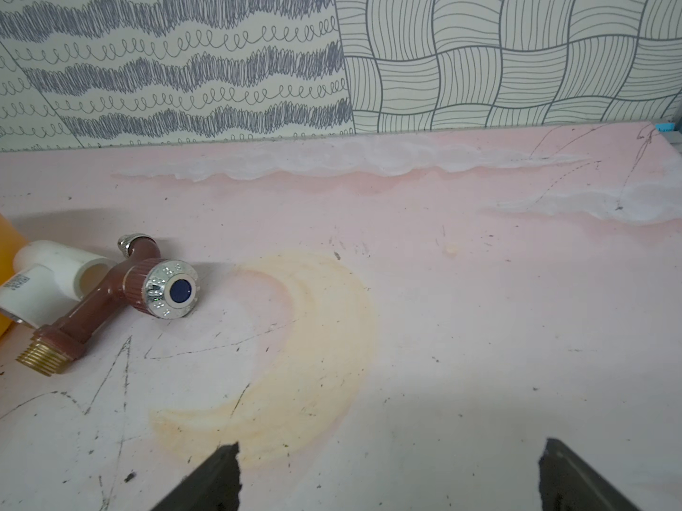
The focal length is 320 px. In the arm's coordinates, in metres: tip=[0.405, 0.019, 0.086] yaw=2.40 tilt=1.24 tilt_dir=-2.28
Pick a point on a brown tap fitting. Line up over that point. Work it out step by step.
Brown tap fitting: at (149, 282)
Where the gripper would land: (398, 510)
Error right in the image ≈ -0.155 m
Error up in the image ≈ 0.107 m
Image right, in the arm's axes = (cos(yaw), sin(yaw)) = (cos(2.40), sin(2.40)) = (-0.737, 0.675)
Image up, in the arm's axes = (-sin(yaw), cos(yaw)) = (-0.675, -0.737)
Move = error right × image right + error up × image up = -0.155 × (-0.737, 0.675) + 0.107 × (-0.675, -0.737) = (0.042, -0.183) m
Target = tip + move = (0.405, 0.019) + (0.042, -0.183) = (0.447, -0.164) m
Length of the move = √(0.042² + (-0.183)²) = 0.188 m
Lined up before the move (within 0.02 m)? 0.188 ≥ 0.02, so no
